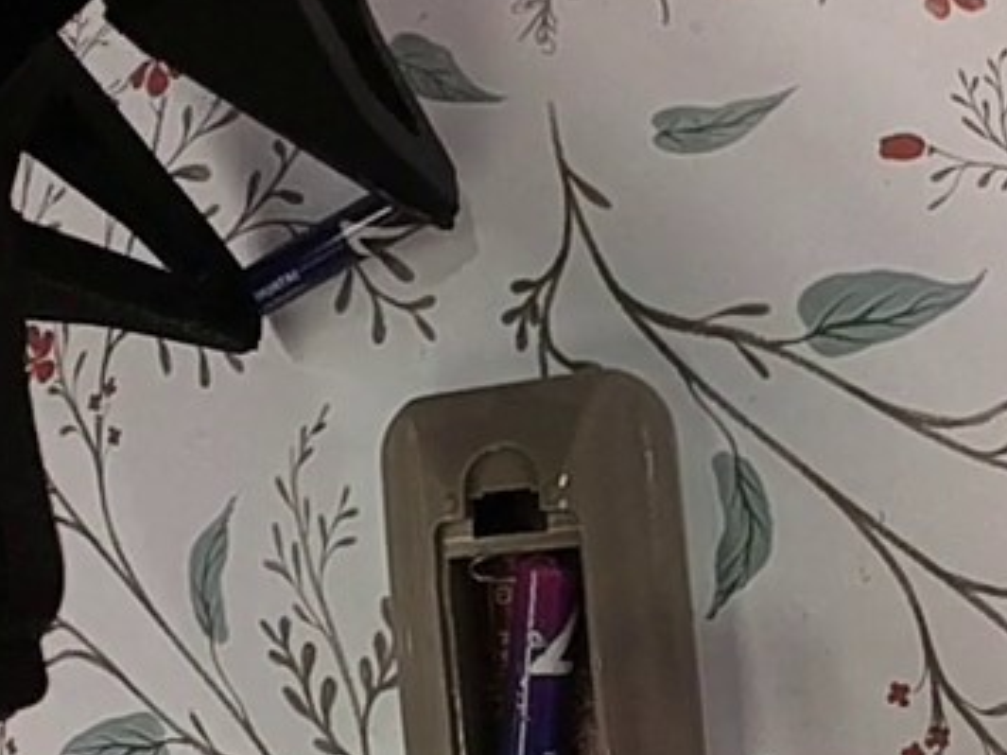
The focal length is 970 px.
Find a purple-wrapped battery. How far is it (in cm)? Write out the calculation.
Pixel: (537, 745)
Edge pixels: (505, 696), (573, 702)
Apparent span = sqrt((573 - 505)^2 + (702 - 696)^2) = 68 px
Physical span: about 1.0 cm
Distance from the camera = focal length * physical span / apparent span = 970 * 1.0 / 68 = 14.3 cm
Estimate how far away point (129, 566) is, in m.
0.185
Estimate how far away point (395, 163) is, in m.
0.145
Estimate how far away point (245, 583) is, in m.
0.178
